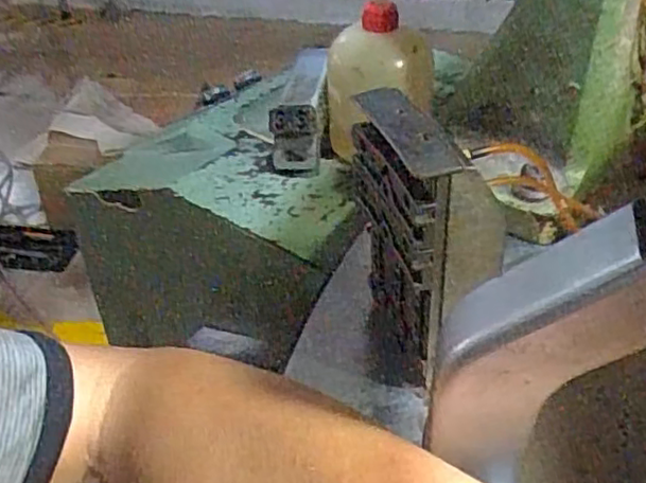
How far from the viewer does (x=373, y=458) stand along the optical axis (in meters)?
0.26

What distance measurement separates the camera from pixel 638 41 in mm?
426

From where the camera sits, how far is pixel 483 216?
0.29 m

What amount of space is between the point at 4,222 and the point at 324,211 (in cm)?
242.9

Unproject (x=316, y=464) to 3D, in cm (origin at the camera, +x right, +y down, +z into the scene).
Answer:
(-0.2, 8.0, 25.4)

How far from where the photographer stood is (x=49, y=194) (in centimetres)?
255.1

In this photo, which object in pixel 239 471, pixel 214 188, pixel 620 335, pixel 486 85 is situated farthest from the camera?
pixel 214 188

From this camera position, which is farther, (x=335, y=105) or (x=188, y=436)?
(x=335, y=105)

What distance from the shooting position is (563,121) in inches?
17.66

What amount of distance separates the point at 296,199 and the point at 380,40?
0.13 metres

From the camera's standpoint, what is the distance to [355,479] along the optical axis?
0.814 feet

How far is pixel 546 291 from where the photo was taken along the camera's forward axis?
0.726ft

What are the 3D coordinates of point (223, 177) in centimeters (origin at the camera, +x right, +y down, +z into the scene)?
(-8.0, -5.2, 57.1)

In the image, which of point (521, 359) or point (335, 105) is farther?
point (335, 105)

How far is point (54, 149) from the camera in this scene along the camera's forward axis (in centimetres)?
255.4

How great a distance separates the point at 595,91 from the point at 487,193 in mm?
184

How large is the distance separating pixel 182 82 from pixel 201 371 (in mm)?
2641

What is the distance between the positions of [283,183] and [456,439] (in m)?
0.33

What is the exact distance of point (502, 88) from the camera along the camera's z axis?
1.590ft

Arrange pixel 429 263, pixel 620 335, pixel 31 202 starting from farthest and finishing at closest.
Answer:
pixel 31 202 → pixel 429 263 → pixel 620 335

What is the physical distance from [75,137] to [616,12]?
234.3 cm

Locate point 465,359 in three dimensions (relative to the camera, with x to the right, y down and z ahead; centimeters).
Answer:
(4.8, 4.0, 23.9)
